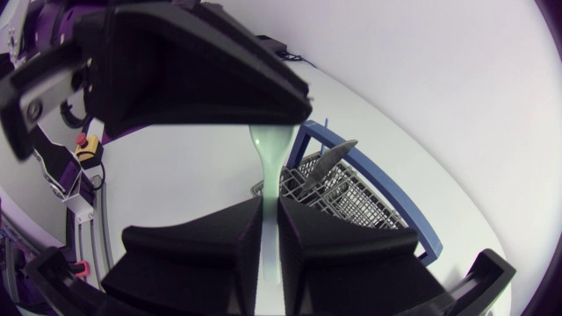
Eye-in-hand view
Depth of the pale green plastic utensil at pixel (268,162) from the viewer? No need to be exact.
about 95 mm
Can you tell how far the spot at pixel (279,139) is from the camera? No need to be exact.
about 93 mm
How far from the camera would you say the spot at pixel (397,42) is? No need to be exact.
about 491 mm
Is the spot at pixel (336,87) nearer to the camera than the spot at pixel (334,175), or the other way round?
the spot at pixel (334,175)
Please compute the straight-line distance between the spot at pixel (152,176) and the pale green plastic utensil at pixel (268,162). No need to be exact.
about 409 mm
